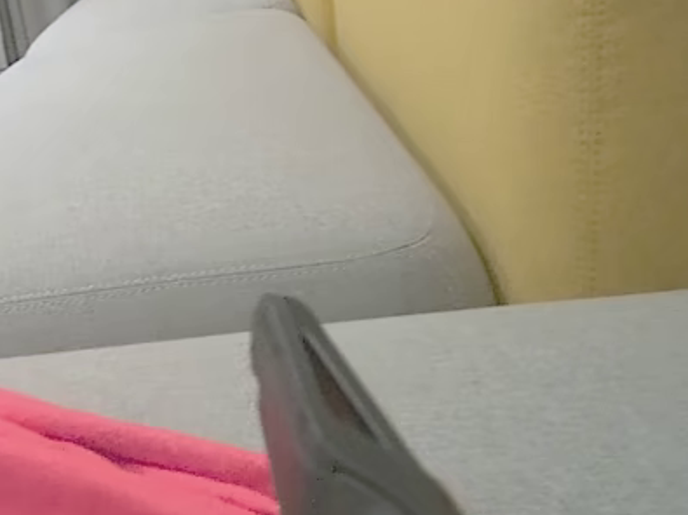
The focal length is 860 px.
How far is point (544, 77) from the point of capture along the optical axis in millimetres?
561

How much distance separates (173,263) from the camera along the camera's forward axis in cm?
60.1

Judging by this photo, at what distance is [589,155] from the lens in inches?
21.93

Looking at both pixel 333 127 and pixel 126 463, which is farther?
pixel 333 127

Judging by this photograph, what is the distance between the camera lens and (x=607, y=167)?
555 millimetres

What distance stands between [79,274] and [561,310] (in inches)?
12.47

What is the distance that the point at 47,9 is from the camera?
11.434 feet

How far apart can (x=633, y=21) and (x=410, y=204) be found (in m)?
0.21

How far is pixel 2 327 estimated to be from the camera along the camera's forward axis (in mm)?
578

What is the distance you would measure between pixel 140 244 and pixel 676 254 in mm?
328

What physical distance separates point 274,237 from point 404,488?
1.776ft

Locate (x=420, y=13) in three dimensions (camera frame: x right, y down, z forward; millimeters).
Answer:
(63, -218, 823)

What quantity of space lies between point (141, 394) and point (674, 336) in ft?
0.73

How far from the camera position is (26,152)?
2.622 ft

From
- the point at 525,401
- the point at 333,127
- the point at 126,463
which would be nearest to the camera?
the point at 126,463

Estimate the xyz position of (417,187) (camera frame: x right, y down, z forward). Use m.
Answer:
(0.051, -0.054, 0.705)

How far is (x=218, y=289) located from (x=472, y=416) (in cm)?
28.1

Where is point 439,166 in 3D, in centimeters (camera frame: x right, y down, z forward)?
(7.5, -7.8, 79.0)

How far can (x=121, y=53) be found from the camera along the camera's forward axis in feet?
4.14

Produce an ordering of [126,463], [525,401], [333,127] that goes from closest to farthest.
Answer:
[126,463], [525,401], [333,127]

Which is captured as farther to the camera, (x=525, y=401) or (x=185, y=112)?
(x=185, y=112)

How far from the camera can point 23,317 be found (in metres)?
0.58
